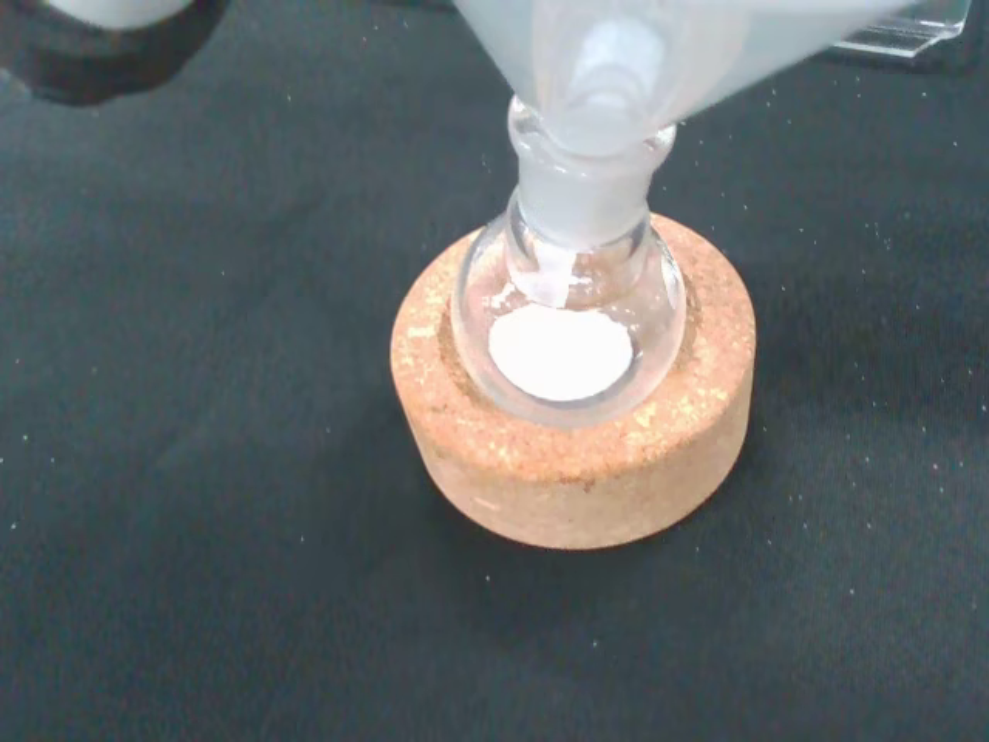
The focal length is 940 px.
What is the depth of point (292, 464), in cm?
22.8
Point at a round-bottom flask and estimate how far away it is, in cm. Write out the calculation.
Position in the image: (567, 308)
Edge pixels: (470, 251), (683, 289)
Size in pixels = sqrt((683 - 470)^2 + (289 - 251)^2) = 216 px
Physical size: about 4.5 cm
Distance = focal length * physical size / size in pixels = 940 * 4.5 / 216 = 19.6 cm
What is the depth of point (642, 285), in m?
0.191
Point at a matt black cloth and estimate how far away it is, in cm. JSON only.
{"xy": [238, 563], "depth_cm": 21.4}
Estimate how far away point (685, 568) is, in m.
0.198
